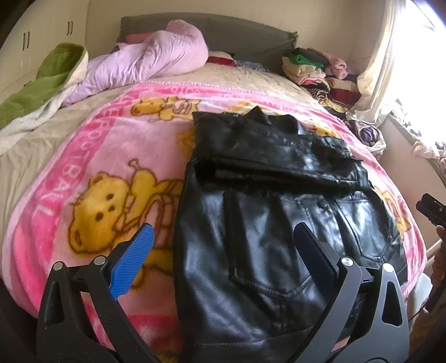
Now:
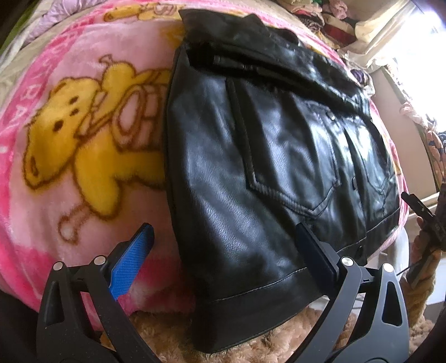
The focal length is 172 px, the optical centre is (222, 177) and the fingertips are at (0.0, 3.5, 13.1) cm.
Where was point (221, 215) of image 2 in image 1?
[207, 296]
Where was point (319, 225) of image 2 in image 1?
[292, 306]
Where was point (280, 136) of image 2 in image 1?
[262, 239]
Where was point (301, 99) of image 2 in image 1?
[292, 196]
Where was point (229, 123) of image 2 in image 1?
[221, 231]
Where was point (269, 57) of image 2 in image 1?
[262, 164]
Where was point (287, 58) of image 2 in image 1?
[283, 156]
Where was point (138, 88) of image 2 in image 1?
[158, 197]
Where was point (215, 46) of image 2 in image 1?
[216, 161]
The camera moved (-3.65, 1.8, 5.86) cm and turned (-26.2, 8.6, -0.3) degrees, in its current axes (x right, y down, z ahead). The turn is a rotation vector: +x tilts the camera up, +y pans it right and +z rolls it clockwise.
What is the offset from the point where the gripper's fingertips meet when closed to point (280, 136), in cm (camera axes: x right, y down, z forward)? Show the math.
Same point in image 1: (262, 239)
Lens distortion: small
Corrected for the turn = (262, 239) rotated by (26.2, -8.6, 0.3) degrees = (234, 157)
Parallax in x = 234 - 280 = -46 px
Pixels from centre = 234 - 222 = 12 px
Depth = (focal length * move right - pixels from centre * move ahead) / parallax = (172 * (-3.65) - 12 * 5.86) / (-46) = (-627.8 - 70.32) / (-46) = -698.12 / (-46) = 15.2 cm
Right of the camera ≈ 5.5 cm
Down from the camera ≈ -3.9 cm
From the fingertips = (right, down, depth) - fingertips = (5.5, -3.9, 15.2) - (0.0, 3.5, 13.1) = (5.5, -7.4, 2.1) cm
If I closed now, would that point be between the fingertips? no
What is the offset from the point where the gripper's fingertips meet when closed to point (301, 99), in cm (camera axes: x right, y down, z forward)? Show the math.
Same point in image 1: (292, 196)
Lens distortion: too large to triangulate
Estimated depth ≈ 20.2 cm
Right of the camera ≈ 10.8 cm
Down from the camera ≈ -10.8 cm
From the fingertips = (right, down, depth) - fingertips = (10.8, -10.8, 20.2) - (0.0, 3.5, 13.1) = (10.8, -14.3, 7.1) cm
If I closed now, would that point be between the fingertips? no
